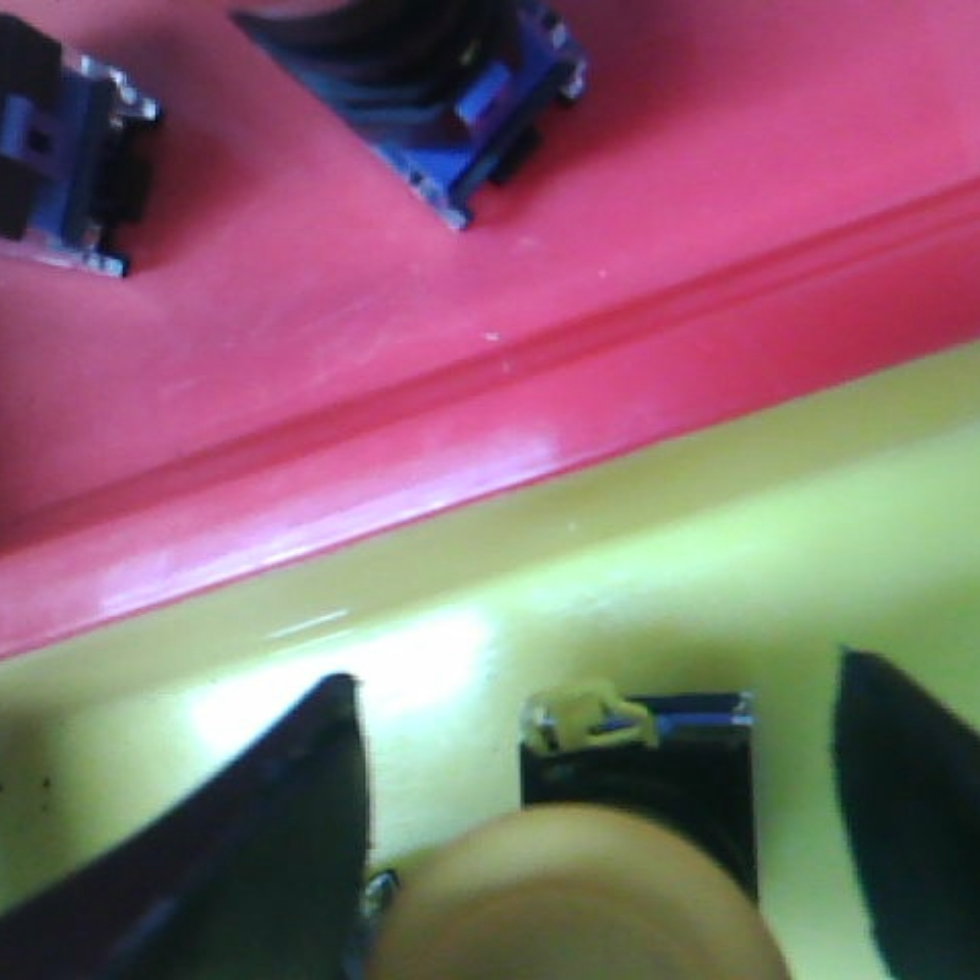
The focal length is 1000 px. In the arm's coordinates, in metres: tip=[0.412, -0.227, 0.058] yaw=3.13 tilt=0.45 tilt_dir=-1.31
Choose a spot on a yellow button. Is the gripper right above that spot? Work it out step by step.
Yellow button: pixel (580, 899)
Where the gripper would land: (617, 742)
Error right in the picture ≈ 0.001 m
Error up in the picture ≈ -0.007 m
Picture right, in the arm's axes = (cos(yaw), sin(yaw)) = (cos(3.13), sin(3.13)) = (-1.000, 0.012)
Picture up, in the arm's axes = (-sin(yaw), cos(yaw)) = (-0.012, -1.000)
Move = error right × picture right + error up × picture up = 0.001 × (-1.000, 0.012) + (-0.007) × (-0.012, -1.000) = (-0.001, 0.007) m
Goal = tip + move = (0.412, -0.227) + (-0.001, 0.007) = (0.411, -0.220) m
Length of the move = √((-0.001)² + 0.007²) = 0.007 m
Lined up (within 0.02 m)? 0.007 < 0.02, so yes
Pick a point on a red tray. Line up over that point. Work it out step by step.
Red tray: pixel (333, 317)
Where the gripper would land: (617, 742)
Error right in the picture ≈ -0.050 m
Error up in the picture ≈ 0.060 m
Picture right, in the arm's axes = (cos(yaw), sin(yaw)) = (cos(3.13), sin(3.13)) = (-1.000, 0.012)
Picture up, in the arm's axes = (-sin(yaw), cos(yaw)) = (-0.012, -1.000)
Move = error right × picture right + error up × picture up = -0.050 × (-1.000, 0.012) + 0.060 × (-0.012, -1.000) = (0.049, -0.061) m
Goal = tip + move = (0.412, -0.227) + (0.049, -0.061) = (0.461, -0.288) m
Length of the move = √(0.049² + (-0.061)²) = 0.078 m
Already lined up (within 0.02 m)? 0.078 ≥ 0.02, so no
